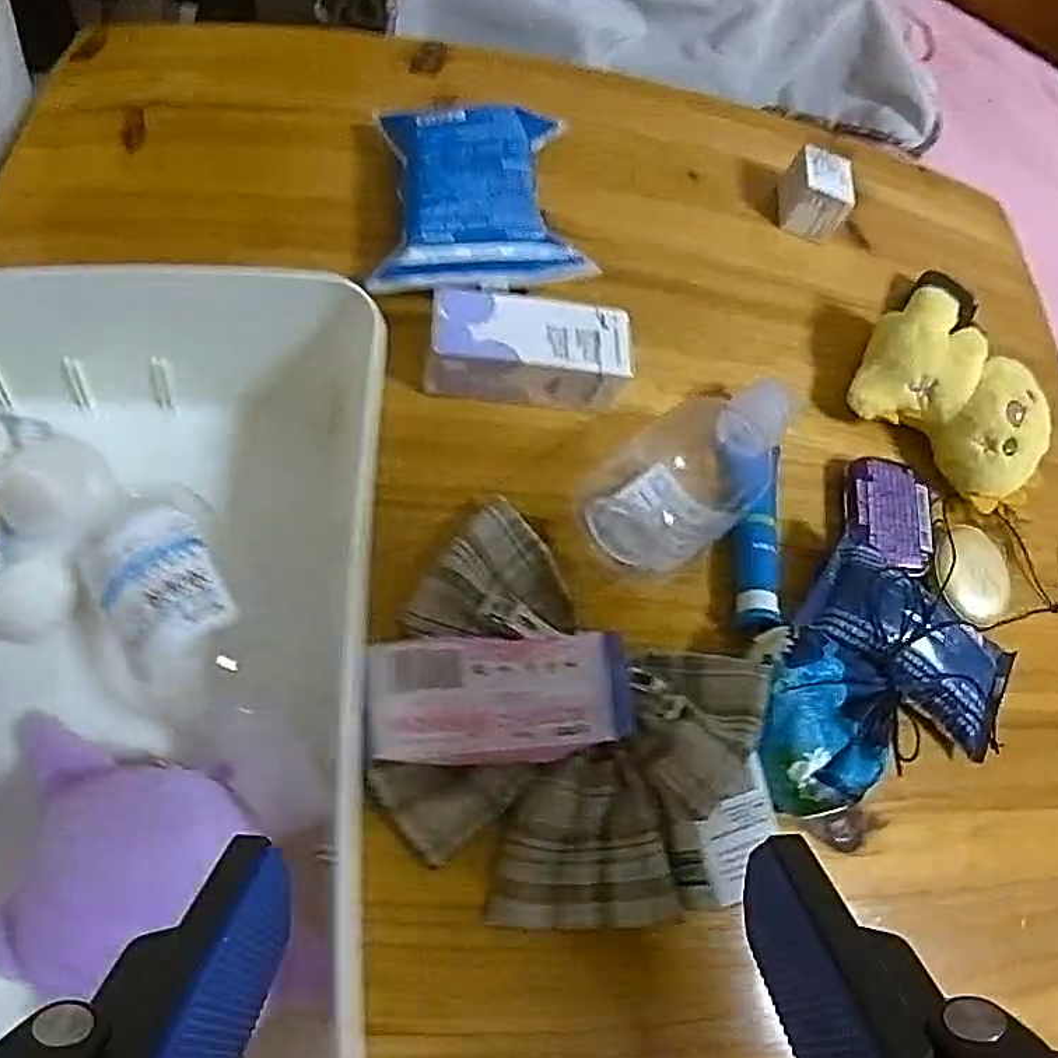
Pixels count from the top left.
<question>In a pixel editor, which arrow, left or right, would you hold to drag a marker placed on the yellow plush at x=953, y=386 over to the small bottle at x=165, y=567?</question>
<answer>left</answer>
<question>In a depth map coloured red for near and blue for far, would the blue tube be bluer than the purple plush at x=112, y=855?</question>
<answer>yes</answer>
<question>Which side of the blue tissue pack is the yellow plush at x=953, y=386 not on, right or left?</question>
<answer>left</answer>
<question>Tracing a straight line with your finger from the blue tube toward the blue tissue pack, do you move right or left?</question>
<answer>left</answer>
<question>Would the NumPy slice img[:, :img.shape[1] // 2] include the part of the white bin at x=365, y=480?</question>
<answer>yes</answer>
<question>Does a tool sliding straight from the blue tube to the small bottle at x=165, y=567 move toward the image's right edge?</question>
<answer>no</answer>
